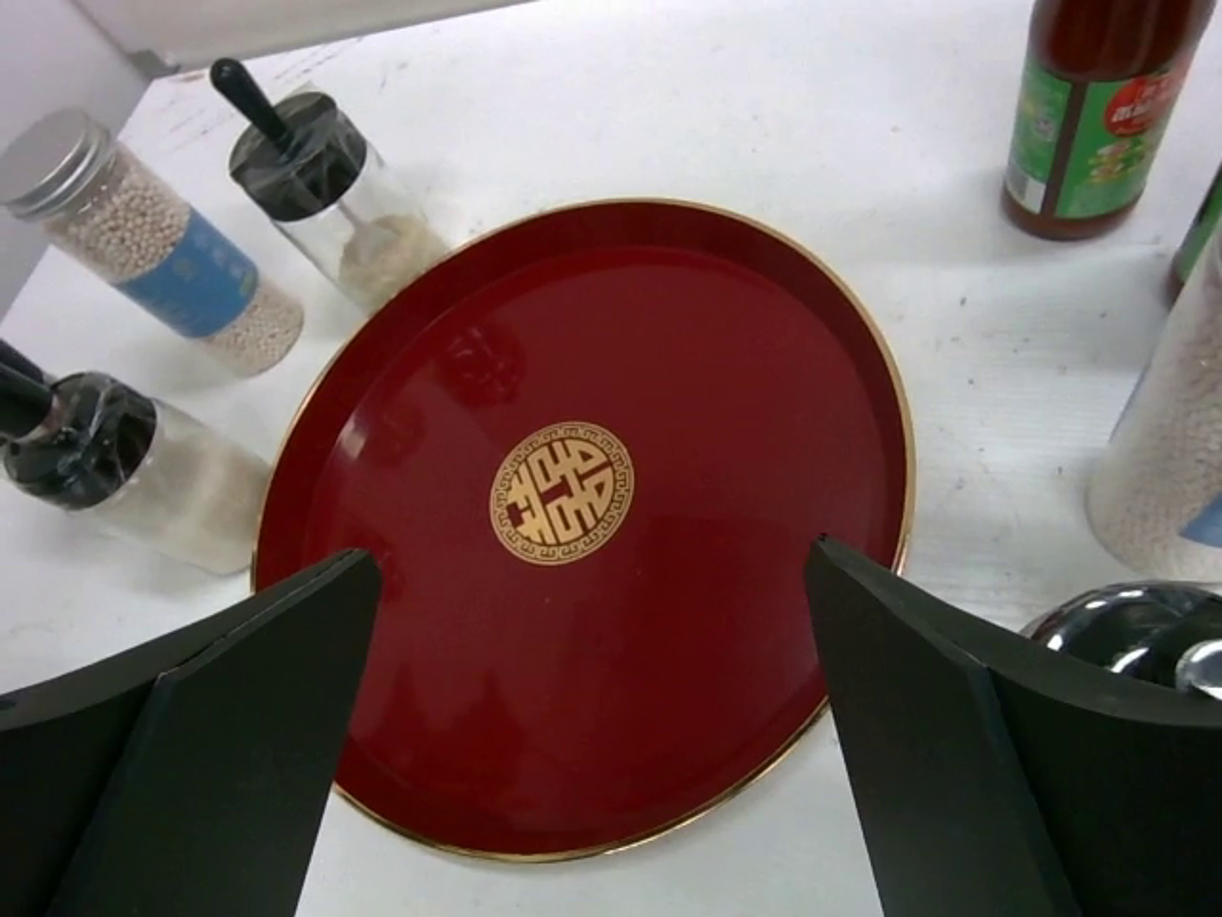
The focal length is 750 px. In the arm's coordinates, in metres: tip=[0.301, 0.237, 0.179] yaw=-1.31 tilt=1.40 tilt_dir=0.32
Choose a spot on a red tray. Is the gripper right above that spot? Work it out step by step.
Red tray: at (592, 438)
Spot straight below the gripper: (744, 711)
Error right in the picture ≈ -0.058 m
Error up in the picture ≈ 0.126 m
Picture right, in the arm's axes = (cos(yaw), sin(yaw)) = (cos(-1.31), sin(-1.31)) = (0.258, -0.966)
Picture up, in the arm's axes = (-sin(yaw), cos(yaw)) = (0.966, 0.258)
Move = error right * picture right + error up * picture up = -0.058 * (0.258, -0.966) + 0.126 * (0.966, 0.258) = (0.107, 0.089) m
New position = tip + move = (0.301, 0.237) + (0.107, 0.089) = (0.408, 0.326) m
Length of the move = sqrt(0.107^2 + 0.089^2) = 0.139 m
Lined up (within 0.02 m)? 0.139 >= 0.02, so no
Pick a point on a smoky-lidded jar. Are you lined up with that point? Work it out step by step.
Smoky-lidded jar: at (69, 180)
Spot straight below the gripper: (744, 711)
Error right in the picture ≈ -0.257 m
Error up in the picture ≈ 0.222 m
Picture right, in the arm's axes = (cos(yaw), sin(yaw)) = (cos(-1.31), sin(-1.31)) = (0.258, -0.966)
Picture up, in the arm's axes = (-sin(yaw), cos(yaw)) = (0.966, 0.258)
Move = error right * picture right + error up * picture up = -0.257 * (0.258, -0.966) + 0.222 * (0.966, 0.258) = (0.148, 0.306) m
New position = tip + move = (0.301, 0.237) + (0.148, 0.306) = (0.449, 0.543) m
Length of the move = sqrt(0.148^2 + 0.306^2) = 0.340 m
Lined up (within 0.02 m)? 0.340 >= 0.02, so no
